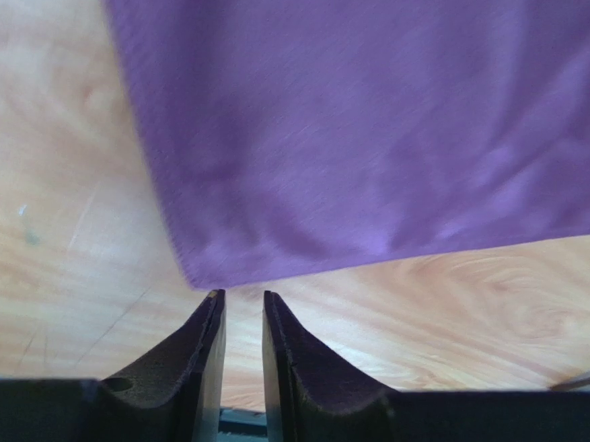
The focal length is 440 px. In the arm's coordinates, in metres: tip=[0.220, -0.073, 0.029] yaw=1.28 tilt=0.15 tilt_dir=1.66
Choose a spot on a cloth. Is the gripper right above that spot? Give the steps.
Cloth: at (372, 130)
Spot straight below the gripper: (234, 244)
Error right in the image: about 0.044 m
Error up in the image: about 0.048 m
Image right, in the arm's axes = (cos(yaw), sin(yaw)) = (cos(1.28), sin(1.28)) = (0.287, 0.958)
Image up, in the arm's axes = (-sin(yaw), cos(yaw)) = (-0.958, 0.287)
Move = error right * image right + error up * image up = 0.044 * (0.287, 0.958) + 0.048 * (-0.958, 0.287) = (-0.033, 0.056) m
Target = tip + move = (0.220, -0.073) + (-0.033, 0.056) = (0.187, -0.017) m
Length of the move = sqrt((-0.033)^2 + 0.056^2) = 0.065 m
Lined up (within 0.02 m)? 0.065 >= 0.02, so no
